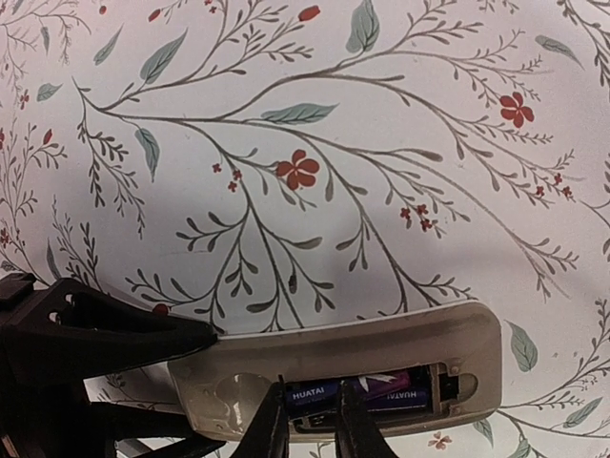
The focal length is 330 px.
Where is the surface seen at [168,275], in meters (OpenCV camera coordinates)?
(-0.063, 0.022, 0.137)

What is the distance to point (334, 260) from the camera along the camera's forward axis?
0.120m

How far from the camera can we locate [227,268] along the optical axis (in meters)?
0.130

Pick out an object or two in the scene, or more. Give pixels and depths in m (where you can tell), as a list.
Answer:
- remote control [362, 348]: 0.098 m
- batteries [360, 388]

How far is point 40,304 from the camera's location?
94mm

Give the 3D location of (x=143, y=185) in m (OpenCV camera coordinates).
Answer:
(-0.075, -0.019, 0.137)

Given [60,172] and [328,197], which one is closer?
[328,197]

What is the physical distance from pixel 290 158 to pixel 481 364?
0.325 feet

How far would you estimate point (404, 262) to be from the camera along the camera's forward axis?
115mm

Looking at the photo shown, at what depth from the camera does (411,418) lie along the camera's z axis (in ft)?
0.304

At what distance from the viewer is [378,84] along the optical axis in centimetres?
11.1

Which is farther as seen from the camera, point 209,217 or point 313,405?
point 209,217

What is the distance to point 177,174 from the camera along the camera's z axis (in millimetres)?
132

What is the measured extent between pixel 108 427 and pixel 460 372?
0.517 ft

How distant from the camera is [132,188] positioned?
0.454 feet

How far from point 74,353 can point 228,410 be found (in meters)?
0.063

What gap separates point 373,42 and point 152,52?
10.5cm

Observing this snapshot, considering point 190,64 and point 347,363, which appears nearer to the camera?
point 347,363
